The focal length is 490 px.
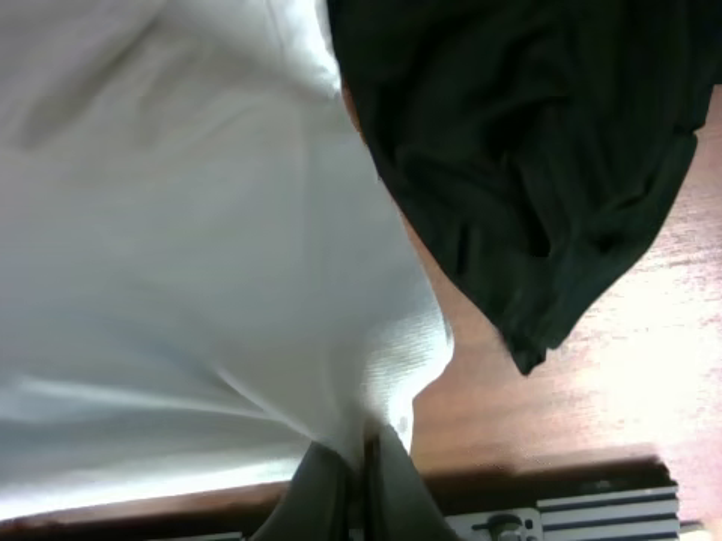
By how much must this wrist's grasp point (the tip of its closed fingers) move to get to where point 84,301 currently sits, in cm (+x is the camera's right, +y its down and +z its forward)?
(-13.0, -2.0, 13.6)

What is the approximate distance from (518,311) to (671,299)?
101 mm

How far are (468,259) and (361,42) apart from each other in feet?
0.471

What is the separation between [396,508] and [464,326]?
11.36 inches

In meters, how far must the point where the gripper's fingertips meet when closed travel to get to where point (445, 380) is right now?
0.275

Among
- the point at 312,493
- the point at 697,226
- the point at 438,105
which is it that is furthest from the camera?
the point at 697,226

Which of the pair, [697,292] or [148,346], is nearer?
[148,346]

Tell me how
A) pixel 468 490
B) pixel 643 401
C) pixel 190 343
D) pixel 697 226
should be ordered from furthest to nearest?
pixel 468 490 > pixel 643 401 > pixel 697 226 > pixel 190 343

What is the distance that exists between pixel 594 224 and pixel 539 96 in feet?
0.285

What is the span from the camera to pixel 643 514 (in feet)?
1.223

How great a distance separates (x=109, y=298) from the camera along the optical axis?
9.00 inches

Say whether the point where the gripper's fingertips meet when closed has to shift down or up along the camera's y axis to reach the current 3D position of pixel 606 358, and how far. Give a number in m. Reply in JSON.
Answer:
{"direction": "down", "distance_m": 0.027}

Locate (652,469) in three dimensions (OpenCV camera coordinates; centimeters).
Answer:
(22.3, 15.3, 37.4)

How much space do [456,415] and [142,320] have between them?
24.0 cm

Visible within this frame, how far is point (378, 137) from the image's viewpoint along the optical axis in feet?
0.940

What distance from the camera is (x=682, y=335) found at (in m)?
0.330

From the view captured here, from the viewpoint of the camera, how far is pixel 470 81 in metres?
0.263

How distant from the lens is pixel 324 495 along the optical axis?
64 millimetres

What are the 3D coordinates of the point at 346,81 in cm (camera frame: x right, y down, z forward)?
(-0.8, -10.8, 27.9)

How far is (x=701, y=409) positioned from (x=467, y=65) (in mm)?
295

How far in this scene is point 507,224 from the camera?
0.978ft

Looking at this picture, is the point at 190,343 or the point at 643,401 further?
the point at 643,401

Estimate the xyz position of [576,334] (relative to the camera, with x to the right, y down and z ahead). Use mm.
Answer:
(148, 44, 336)

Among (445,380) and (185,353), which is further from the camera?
(445,380)

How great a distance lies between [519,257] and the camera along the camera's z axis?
0.306 metres

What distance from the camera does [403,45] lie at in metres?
0.263

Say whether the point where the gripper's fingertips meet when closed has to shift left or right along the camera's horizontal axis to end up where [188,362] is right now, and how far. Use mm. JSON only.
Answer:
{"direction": "left", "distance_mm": 79}
